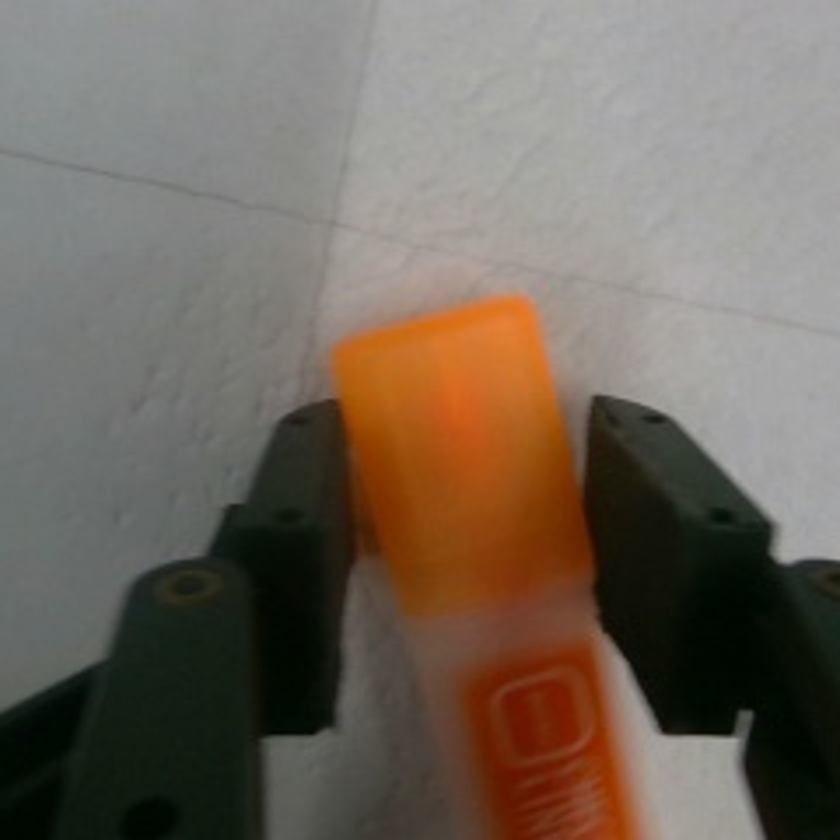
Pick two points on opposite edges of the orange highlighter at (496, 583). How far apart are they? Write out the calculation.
Real span ~ 2.2 cm
Endpoints: (402, 607), (588, 561)
Apparent span = sqrt((588 - 402)**2 + (607 - 561)**2) = 192 px
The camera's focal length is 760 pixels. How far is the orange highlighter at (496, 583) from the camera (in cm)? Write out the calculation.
Distance = focal length * real span / apparent span = 760 * 2.2 / 192 = 8.7 cm
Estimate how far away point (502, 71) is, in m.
0.107
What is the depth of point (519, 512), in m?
0.088
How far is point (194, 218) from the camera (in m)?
0.106
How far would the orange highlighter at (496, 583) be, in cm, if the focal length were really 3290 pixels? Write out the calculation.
Distance = focal length * real span / apparent span = 3290 * 2.2 / 192 = 37.7 cm
